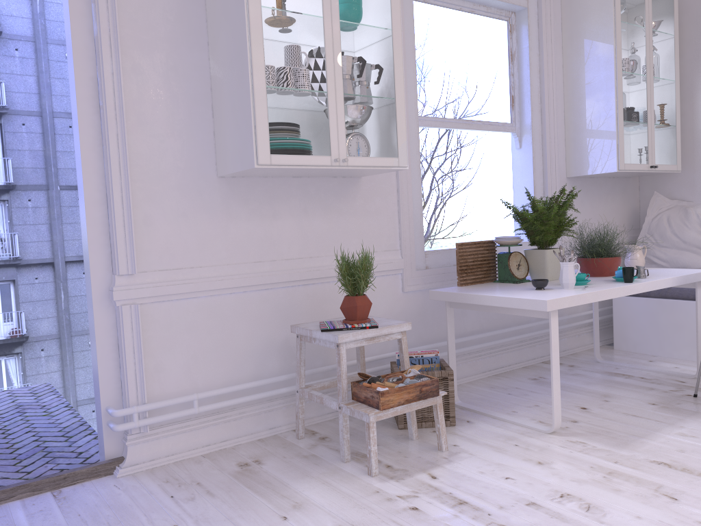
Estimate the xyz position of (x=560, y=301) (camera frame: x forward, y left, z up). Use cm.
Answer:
(263, -91, -16)

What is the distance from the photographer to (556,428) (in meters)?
2.71

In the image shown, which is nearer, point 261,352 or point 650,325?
point 261,352

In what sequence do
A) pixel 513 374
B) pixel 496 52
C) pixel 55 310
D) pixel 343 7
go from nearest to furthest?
pixel 343 7 → pixel 513 374 → pixel 496 52 → pixel 55 310

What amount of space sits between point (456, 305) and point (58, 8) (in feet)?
15.2

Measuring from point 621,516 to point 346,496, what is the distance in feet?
3.03

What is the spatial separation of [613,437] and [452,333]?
0.92 metres

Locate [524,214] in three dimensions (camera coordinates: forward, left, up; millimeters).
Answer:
(3306, -945, 267)

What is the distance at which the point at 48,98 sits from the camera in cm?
539

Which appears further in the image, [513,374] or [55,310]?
[55,310]

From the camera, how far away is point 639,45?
4.08m

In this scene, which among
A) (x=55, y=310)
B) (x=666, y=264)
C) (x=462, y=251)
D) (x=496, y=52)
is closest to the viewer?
(x=462, y=251)

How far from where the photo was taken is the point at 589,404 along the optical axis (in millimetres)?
3111

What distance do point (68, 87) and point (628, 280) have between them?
4.93 m

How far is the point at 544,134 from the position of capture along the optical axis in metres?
4.16

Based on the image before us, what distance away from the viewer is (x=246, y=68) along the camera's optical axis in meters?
2.46

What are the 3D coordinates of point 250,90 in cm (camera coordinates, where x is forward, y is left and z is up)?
(246, 40, 70)

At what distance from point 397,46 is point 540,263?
137 cm

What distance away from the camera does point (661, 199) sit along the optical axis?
4583 millimetres

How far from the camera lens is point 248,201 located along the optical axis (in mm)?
2881

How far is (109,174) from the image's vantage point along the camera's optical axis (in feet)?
8.23

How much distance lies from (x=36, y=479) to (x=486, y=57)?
11.4 ft
